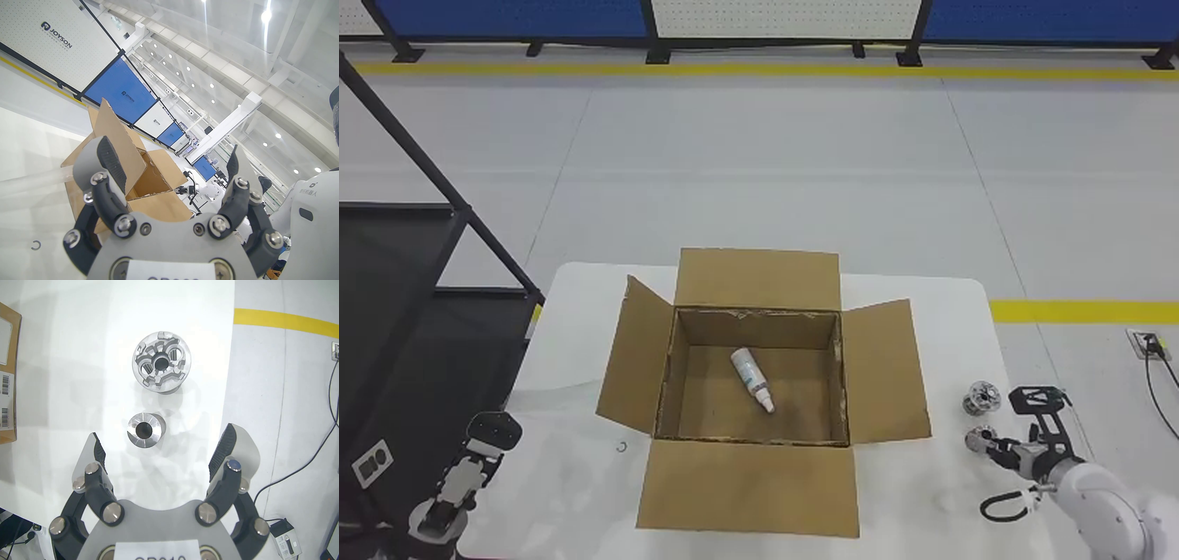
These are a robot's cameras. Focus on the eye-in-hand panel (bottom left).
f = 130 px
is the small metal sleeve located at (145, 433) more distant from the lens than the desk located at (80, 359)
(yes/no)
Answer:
no
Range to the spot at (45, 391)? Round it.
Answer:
21 cm
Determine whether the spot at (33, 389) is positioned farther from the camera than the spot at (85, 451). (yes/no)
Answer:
yes
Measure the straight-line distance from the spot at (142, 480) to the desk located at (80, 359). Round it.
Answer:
21 cm
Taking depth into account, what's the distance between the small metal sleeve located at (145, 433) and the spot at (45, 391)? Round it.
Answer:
20 cm
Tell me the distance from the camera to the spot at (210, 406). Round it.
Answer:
18 cm
